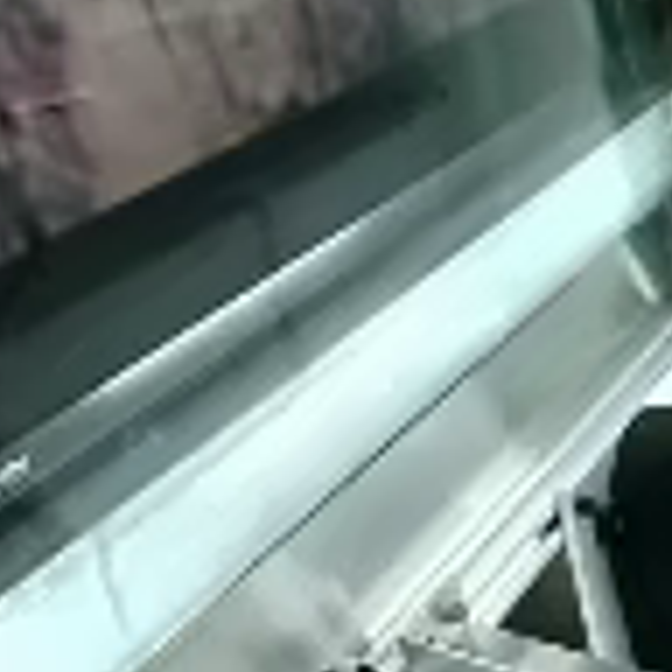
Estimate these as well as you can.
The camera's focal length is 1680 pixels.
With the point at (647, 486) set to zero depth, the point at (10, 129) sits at -23 centimeters.
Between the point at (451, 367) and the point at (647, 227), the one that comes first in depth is the point at (451, 367).
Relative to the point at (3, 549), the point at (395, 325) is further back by 16 centimeters.
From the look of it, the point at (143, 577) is 44 centimeters from the camera.
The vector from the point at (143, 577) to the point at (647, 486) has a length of 26 centimeters.
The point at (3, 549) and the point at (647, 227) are 43 centimeters apart.
